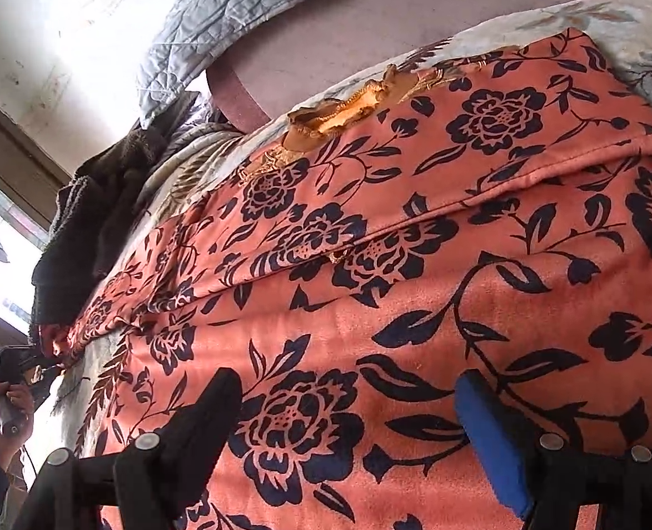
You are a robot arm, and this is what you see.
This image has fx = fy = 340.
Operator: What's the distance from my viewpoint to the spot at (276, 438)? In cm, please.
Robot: The camera is 13.0 cm from the spot at (276, 438).
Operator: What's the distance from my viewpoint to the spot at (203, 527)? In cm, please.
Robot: The camera is 13.2 cm from the spot at (203, 527).
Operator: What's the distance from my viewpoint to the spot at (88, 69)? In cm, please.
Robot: The camera is 74.3 cm from the spot at (88, 69).
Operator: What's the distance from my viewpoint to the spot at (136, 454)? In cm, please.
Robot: The camera is 6.2 cm from the spot at (136, 454).
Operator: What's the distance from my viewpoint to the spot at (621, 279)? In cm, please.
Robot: The camera is 9.2 cm from the spot at (621, 279).
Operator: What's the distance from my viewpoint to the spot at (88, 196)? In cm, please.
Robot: The camera is 55.1 cm from the spot at (88, 196).
